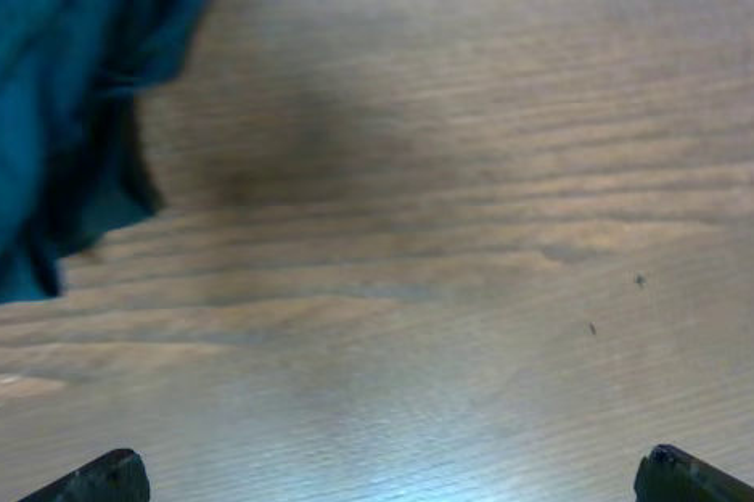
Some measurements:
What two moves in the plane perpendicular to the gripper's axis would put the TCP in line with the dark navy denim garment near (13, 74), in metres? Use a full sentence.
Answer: To center the dark navy denim garment near (13, 74) on the tool axis, the gripper moves 0.12 metres to the left and 0.06 metres up.
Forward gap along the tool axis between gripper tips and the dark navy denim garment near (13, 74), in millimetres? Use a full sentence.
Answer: The remaining forward travel before the fingers are even with the dark navy denim garment near (13, 74) is 104 millimetres.
